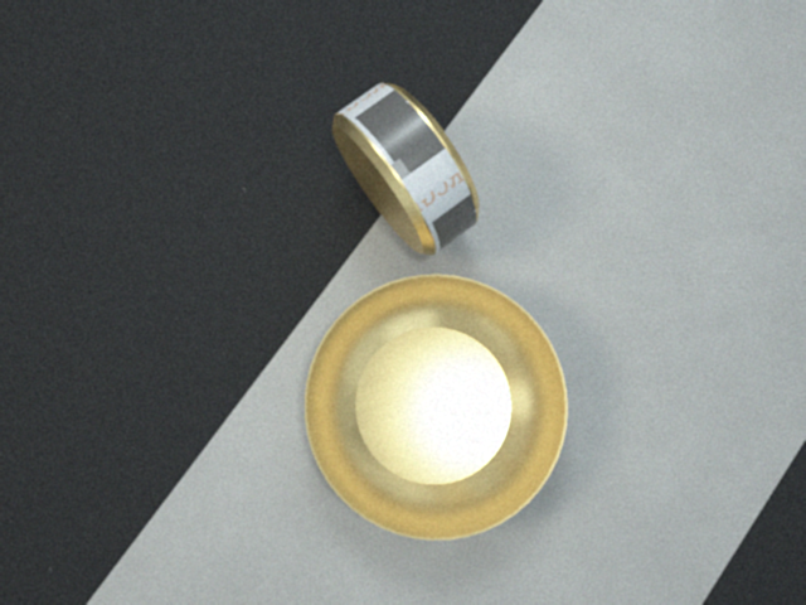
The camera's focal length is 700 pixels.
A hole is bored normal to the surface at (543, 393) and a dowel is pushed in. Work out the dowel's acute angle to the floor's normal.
Approximately 54 degrees.
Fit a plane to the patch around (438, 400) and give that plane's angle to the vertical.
Approximately 90 degrees.
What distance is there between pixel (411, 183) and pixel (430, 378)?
Approximately 11.5 cm.
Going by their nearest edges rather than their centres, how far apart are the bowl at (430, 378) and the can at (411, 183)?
Approximately 1.0 cm.
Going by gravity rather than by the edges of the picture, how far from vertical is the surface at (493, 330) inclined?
Approximately 50 degrees.
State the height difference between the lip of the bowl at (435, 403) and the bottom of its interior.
Approximately 3.5 cm.
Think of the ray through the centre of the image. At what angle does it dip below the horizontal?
Approximately 81 degrees.
